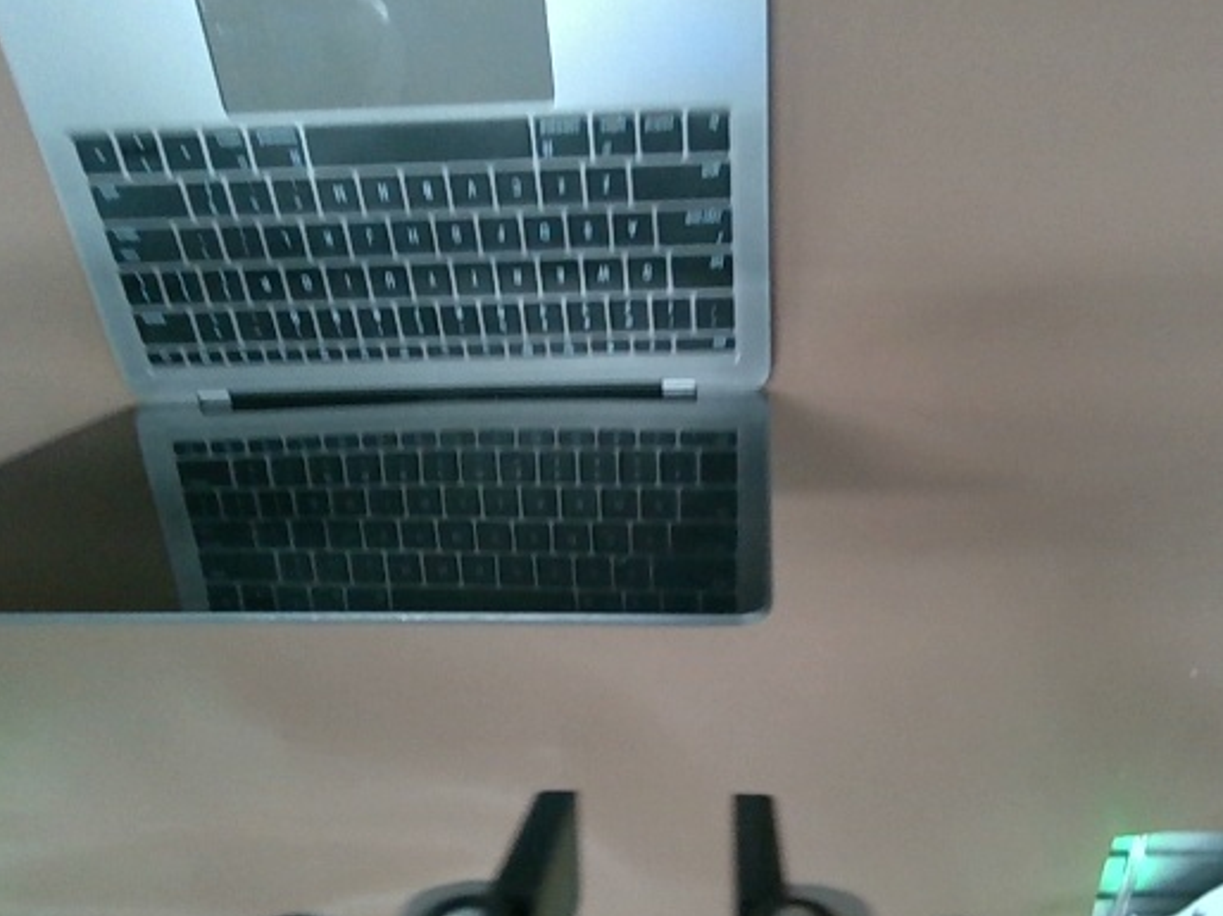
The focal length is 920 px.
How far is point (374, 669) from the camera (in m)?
0.511
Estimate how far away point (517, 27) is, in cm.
35.4
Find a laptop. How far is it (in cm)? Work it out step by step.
Position in the image: (410, 193)
Opposite edges: (89, 275), (767, 275)
Size in pixels = 767 − 89 = 678 px
Physical size ≈ 30.2 cm
Distance from the camera = focal length × physical size ÷ size in pixels = 920 × 30.2 ÷ 678 = 41.0 cm
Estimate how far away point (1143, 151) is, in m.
0.374
